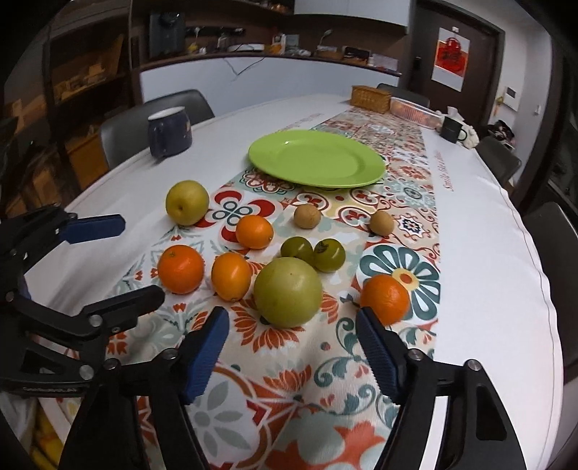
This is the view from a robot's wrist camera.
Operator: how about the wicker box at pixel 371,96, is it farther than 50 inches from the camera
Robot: no
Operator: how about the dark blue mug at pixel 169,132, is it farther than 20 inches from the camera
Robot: no
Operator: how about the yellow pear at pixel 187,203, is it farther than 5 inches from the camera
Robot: yes
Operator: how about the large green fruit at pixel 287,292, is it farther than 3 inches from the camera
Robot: yes
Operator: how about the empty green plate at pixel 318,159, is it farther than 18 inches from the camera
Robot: no
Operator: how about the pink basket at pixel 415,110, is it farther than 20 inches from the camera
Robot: yes
